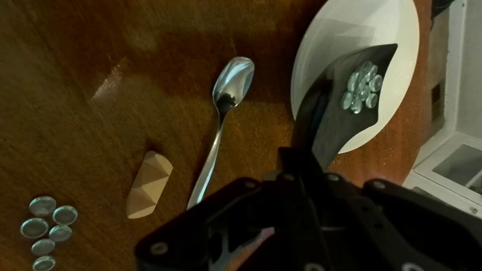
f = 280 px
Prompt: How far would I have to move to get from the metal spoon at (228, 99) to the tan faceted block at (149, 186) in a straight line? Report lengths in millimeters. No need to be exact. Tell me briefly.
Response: It comes to 122 mm.

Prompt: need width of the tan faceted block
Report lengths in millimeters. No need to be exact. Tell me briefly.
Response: Roughly 32 mm.

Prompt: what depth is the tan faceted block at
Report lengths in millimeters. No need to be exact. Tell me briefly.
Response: Roughly 280 mm from the viewpoint.

